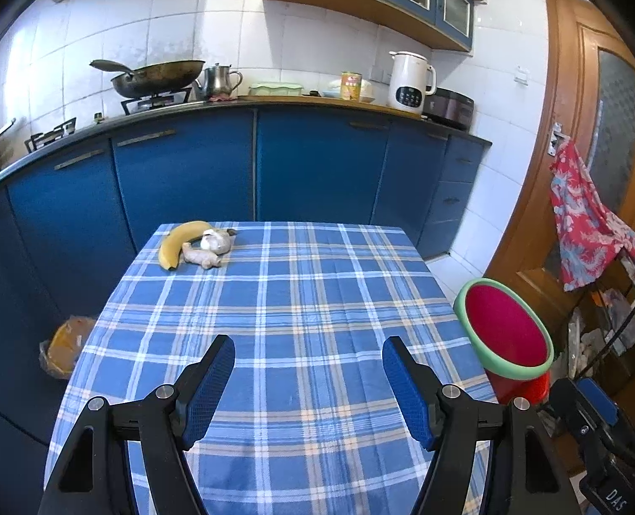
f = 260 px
At what distance from the camera does the spot at pixel x=271, y=116 appear? Use cm. Answer in a sentence.
The depth is 61.2 cm.
Give me the direct distance from the spot at pixel x=473, y=117 to the spot at pixel x=271, y=116. Use cm. Answer in a sentence.
They're about 122.6 cm apart.
Work out how far the spot at pixel x=473, y=117 is from the camera's viewpoint. Use cm. Tell me briefly.
113.4 cm from the camera.
What distance separates the spot at pixel x=476, y=267 from the camera? Use cm. Tell me briefly.
138.8 cm, roughly.
The spot at pixel x=406, y=152 vs the spot at pixel x=413, y=253: is the first one farther from the camera? Yes or no?
Yes.
distance camera the spot at pixel x=342, y=438
Use cm. Tell me briefly.
20.9 cm or so.
